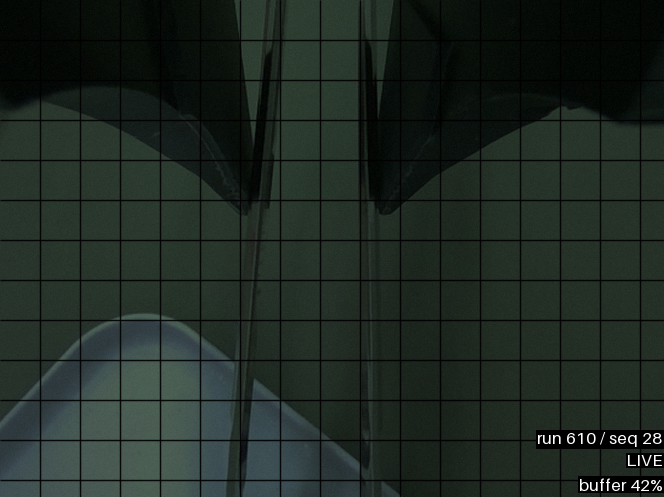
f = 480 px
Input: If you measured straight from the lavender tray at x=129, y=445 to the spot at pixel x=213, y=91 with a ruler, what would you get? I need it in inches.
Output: 6.0
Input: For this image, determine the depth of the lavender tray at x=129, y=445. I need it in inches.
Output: 7.0
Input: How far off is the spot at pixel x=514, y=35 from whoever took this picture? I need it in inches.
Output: 2.2
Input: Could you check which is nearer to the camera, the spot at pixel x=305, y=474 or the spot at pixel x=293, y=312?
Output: spot at pixel x=305, y=474
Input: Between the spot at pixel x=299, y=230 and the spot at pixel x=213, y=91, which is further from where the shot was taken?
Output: spot at pixel x=299, y=230
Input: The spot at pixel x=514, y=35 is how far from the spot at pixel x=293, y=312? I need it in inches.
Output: 6.3
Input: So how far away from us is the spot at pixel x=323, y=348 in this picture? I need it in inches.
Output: 7.7
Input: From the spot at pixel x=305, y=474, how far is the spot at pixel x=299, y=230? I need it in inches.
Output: 4.0
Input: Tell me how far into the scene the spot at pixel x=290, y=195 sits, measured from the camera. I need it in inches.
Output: 8.8
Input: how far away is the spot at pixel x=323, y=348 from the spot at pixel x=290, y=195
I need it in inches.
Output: 2.9
